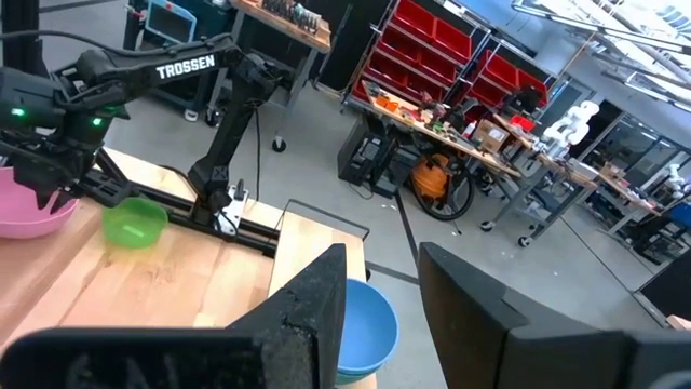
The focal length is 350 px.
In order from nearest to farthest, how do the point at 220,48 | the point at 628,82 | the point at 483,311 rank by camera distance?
the point at 483,311 < the point at 220,48 < the point at 628,82

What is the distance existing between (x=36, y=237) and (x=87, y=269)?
0.361ft

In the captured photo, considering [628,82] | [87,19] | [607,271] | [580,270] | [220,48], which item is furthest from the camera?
[628,82]

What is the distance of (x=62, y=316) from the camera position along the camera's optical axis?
1.809ft

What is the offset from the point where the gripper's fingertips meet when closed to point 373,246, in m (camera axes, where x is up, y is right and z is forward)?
(-0.353, 0.192, 2.516)

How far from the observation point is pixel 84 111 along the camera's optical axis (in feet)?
1.563

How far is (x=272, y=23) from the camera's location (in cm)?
242.8

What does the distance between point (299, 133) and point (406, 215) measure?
4.458 feet

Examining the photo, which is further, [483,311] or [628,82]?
[628,82]

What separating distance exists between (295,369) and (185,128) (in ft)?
9.674

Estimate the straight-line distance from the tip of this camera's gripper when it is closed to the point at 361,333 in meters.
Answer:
0.461

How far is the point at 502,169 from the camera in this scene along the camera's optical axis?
3.426 meters

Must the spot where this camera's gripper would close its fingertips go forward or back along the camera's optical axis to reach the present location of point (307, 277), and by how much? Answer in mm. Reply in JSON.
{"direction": "back", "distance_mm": 30}

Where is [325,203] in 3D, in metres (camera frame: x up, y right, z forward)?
(-0.053, -0.160, 2.781)

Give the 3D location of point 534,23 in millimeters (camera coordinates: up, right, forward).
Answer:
(2469, 2689, 4944)

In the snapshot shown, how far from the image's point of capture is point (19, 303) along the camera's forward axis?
1.768 feet

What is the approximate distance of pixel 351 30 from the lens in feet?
14.058

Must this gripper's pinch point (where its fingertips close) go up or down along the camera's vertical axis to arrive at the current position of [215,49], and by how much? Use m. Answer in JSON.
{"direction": "up", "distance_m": 0.263}

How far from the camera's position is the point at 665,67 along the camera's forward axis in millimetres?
4809

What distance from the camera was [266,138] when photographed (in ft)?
10.367

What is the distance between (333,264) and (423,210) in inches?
138.17

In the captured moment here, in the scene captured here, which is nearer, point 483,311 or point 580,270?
point 483,311

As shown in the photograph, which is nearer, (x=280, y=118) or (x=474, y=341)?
(x=474, y=341)

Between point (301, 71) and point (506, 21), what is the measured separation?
3.609 m

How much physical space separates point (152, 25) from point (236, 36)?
54.1 centimetres

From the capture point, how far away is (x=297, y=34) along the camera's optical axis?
245.7 cm

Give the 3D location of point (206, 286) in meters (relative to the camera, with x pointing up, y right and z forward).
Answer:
(-0.183, -0.284, 0.714)
